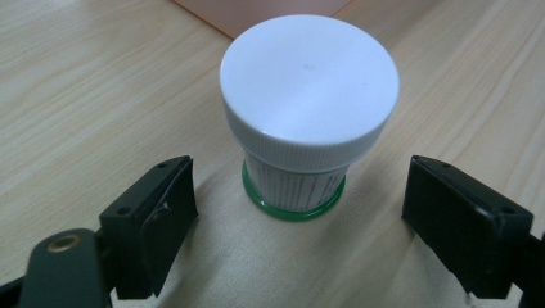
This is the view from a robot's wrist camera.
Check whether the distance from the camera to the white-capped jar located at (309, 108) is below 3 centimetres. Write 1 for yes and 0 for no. 0
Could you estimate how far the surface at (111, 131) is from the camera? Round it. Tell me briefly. The z-distance from the camera to the surface at (111, 131) is 12 centimetres.
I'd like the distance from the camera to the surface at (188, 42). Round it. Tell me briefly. In this image, the depth of the surface at (188, 42) is roughly 15 centimetres.
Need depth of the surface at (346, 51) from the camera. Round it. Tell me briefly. The range from the camera to the surface at (346, 51) is 7 centimetres.
